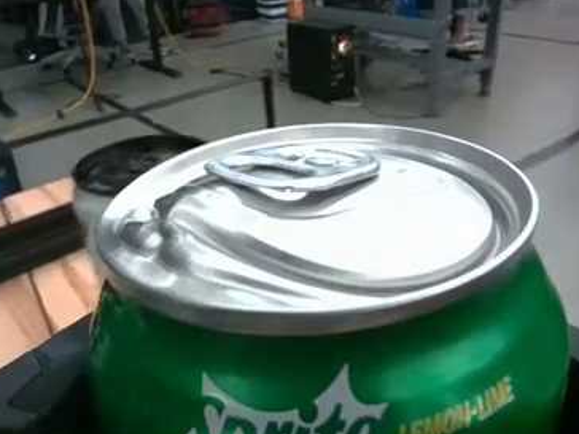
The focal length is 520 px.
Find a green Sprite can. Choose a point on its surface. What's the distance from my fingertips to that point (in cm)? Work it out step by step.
Where the fingertips would meet: pixel (329, 317), depth: about 10.9 cm
Green Sprite can: pixel (331, 358), depth: about 5.7 cm
Ahead = object depth - fingertip depth = 5.7 - 10.9 = -5.2 cm
Right of the fingertips: about -0.5 cm
Down from the fingertips: about -0.4 cm
Distance = sqrt(ahead^2 + right^2 + down^2) = sqrt((-5.2)^2 + (-0.5)^2 + (-0.4)^2) = 5.2 cm
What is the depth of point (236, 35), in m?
4.585
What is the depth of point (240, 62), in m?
3.985
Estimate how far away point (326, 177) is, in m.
0.079
